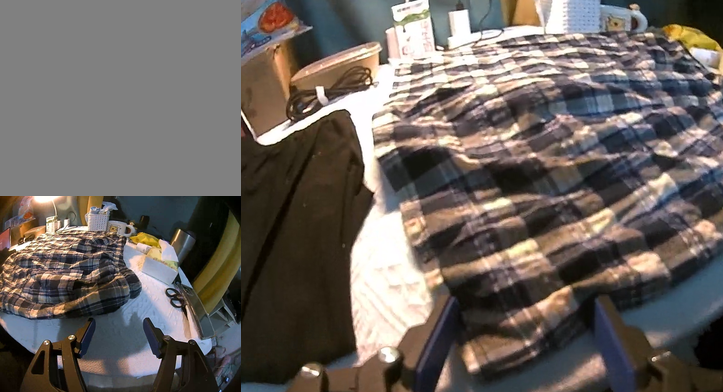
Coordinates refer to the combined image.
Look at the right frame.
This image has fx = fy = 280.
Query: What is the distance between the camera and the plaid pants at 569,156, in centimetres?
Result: 17.9 cm from the camera.
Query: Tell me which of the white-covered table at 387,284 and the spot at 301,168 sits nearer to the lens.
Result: Should be the white-covered table at 387,284.
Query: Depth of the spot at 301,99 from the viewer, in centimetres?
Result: It's roughly 35.3 cm from the lens.
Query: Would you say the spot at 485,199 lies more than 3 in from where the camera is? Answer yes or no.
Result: Yes
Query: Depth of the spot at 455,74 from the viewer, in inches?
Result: It's 13.8 in away.
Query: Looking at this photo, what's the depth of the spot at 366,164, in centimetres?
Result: About 22.4 cm.
